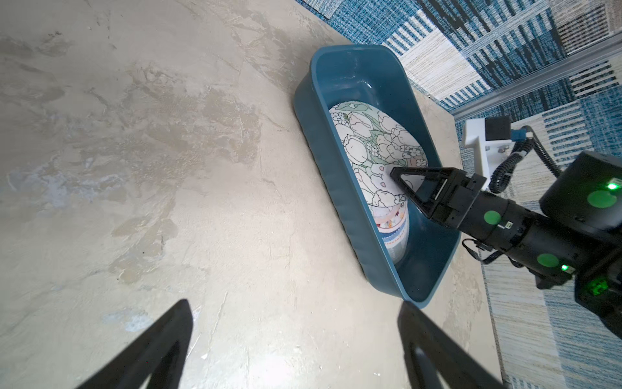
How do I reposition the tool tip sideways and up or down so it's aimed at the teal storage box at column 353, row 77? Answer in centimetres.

9.3cm to the right, 7.9cm up.

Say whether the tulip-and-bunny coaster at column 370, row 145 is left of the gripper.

No.

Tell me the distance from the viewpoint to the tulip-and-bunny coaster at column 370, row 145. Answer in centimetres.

34.6cm.

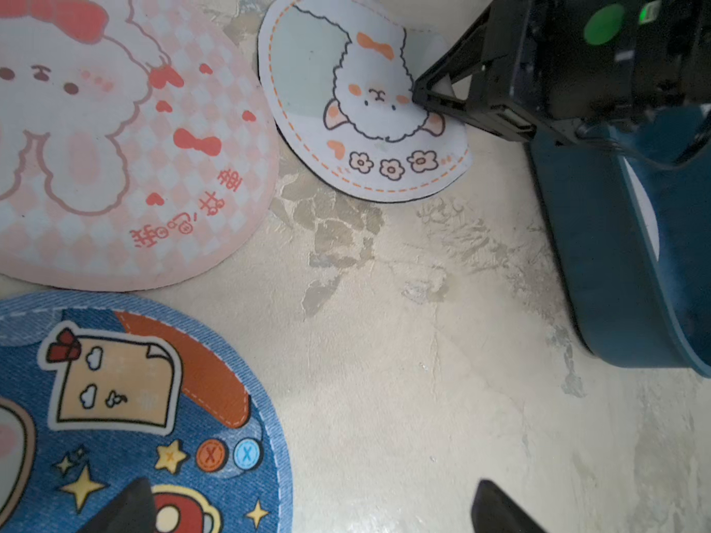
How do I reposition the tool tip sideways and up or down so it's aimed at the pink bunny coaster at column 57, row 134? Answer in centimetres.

12.1cm to the left, 8.0cm up.

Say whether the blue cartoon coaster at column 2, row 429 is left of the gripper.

Yes.

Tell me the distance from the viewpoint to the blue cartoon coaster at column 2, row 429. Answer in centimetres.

12.9cm.

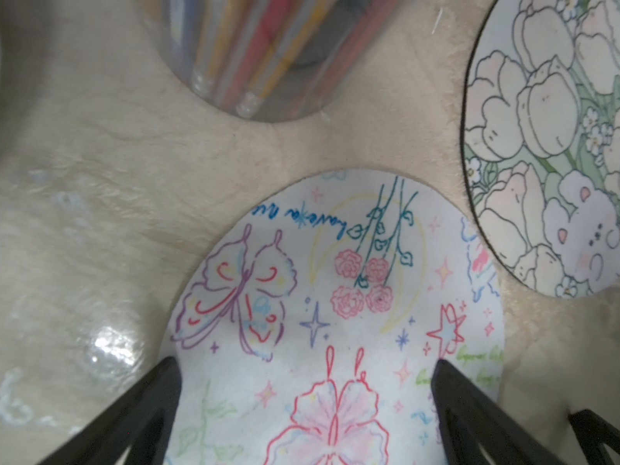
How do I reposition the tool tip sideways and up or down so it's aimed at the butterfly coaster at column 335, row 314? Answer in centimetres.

0.9cm to the right, 0.7cm up.

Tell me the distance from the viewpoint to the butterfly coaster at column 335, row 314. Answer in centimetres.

11.1cm.

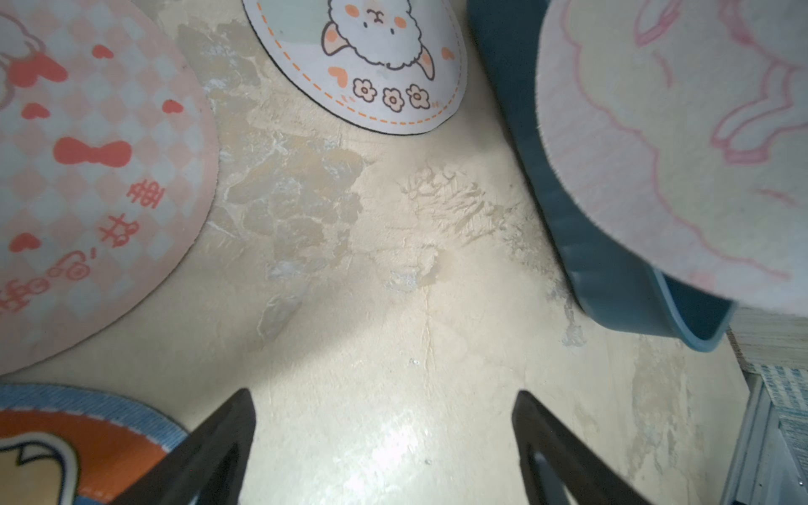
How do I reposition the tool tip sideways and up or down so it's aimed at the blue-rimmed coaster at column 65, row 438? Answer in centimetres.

11.8cm to the left, 1.6cm down.

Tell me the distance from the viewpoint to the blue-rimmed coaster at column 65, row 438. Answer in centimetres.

10.2cm.

